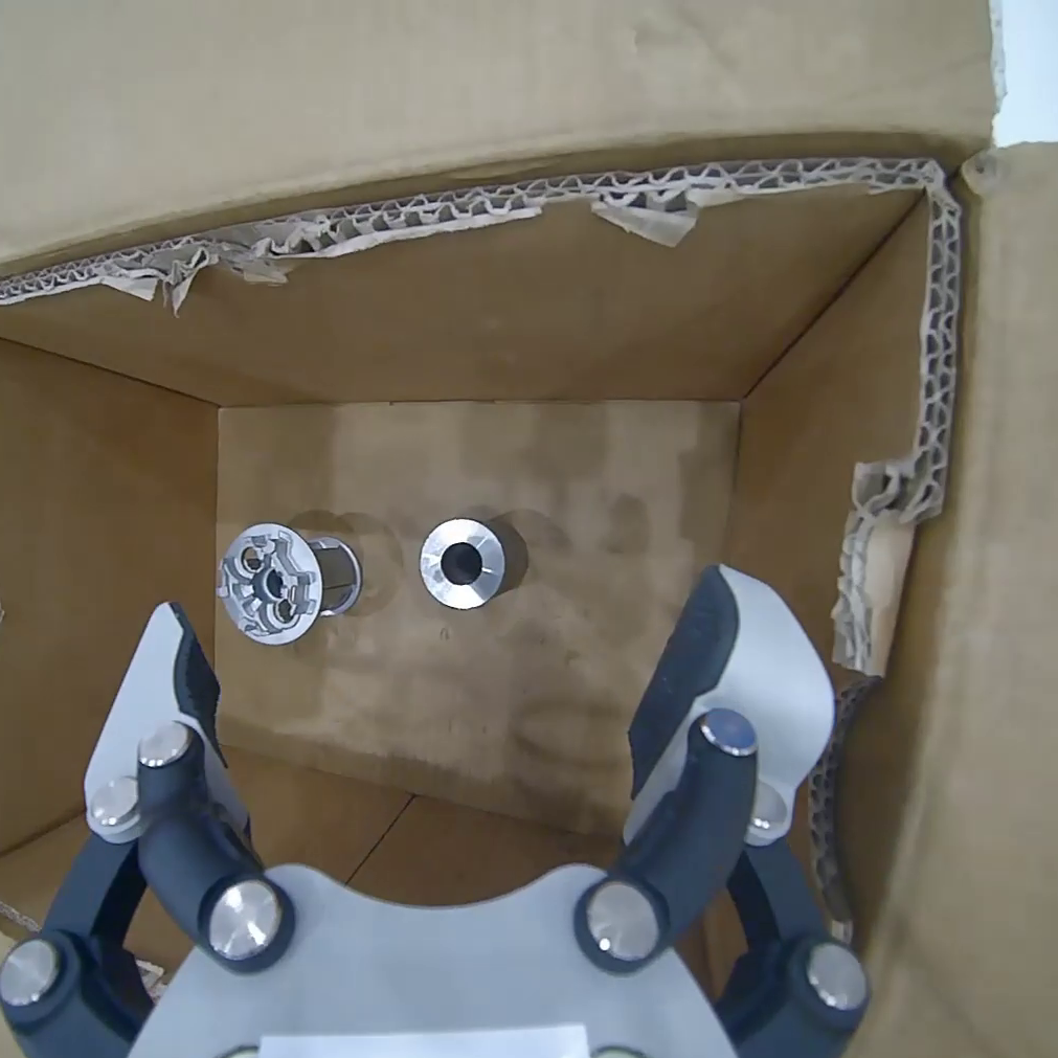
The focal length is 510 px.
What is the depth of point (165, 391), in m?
0.27
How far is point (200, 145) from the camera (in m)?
0.11
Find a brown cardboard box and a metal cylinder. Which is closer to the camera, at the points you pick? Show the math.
Brown cardboard box: pixel (703, 392), depth ~ 21.6 cm
Metal cylinder: pixel (279, 581), depth ~ 24.1 cm
Compare the depths: 21.6 < 24.1
Answer: brown cardboard box
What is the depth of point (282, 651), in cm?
30.6
